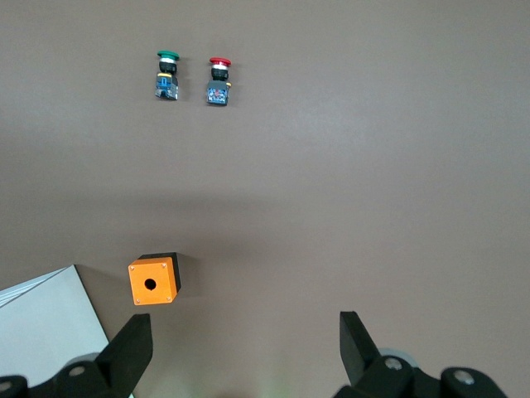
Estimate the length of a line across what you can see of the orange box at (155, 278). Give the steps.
True size ≈ 8.7 cm
Opposite edges: (130, 281), (179, 277)
Size in the image = sqrt((179 - 130)^2 + (281 - 277)^2) = 49 px
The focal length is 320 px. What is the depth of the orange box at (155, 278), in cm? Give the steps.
Depth = focal length * true size / size in the image = 320 * 8.7 / 49 = 56.8 cm
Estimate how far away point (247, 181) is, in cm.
61.8
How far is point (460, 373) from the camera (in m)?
0.10
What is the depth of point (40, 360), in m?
0.49
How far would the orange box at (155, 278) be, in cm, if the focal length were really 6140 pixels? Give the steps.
Depth = focal length * true size / size in the image = 6140 * 8.7 / 49 = 1090.2 cm
